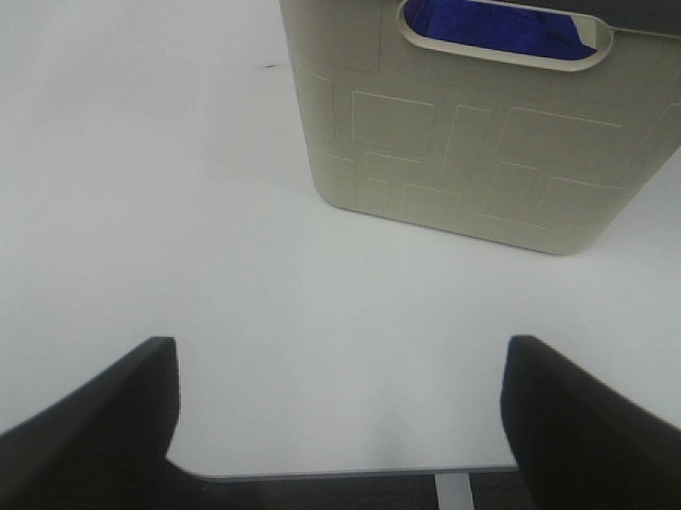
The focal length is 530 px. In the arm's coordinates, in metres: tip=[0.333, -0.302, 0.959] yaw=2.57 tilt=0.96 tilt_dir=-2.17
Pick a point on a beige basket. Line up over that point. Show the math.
Beige basket: pixel (468, 139)
Going straight down, the gripper lands at: (318, 495)
Offset right in the image ≈ 0.069 m
Offset up in the image ≈ 0.146 m
Image right, in the arm's axes = (cos(yaw), sin(yaw)) = (cos(2.57), sin(2.57)) = (-0.841, 0.541)
Image up, in the arm's axes = (-sin(yaw), cos(yaw)) = (-0.541, -0.841)
Move = offset right * image right + offset up * image up = 0.069 * (-0.841, 0.541) + 0.146 * (-0.541, -0.841) = (-0.137, -0.085) m
Goal = tip + move = (0.333, -0.302) + (-0.137, -0.085) = (0.196, -0.387) m
Distance to move = sqrt((-0.137)^2 + (-0.085)^2) = 0.161 m
Lined up before the move (within 0.02 m)? 0.161 >= 0.02, so no
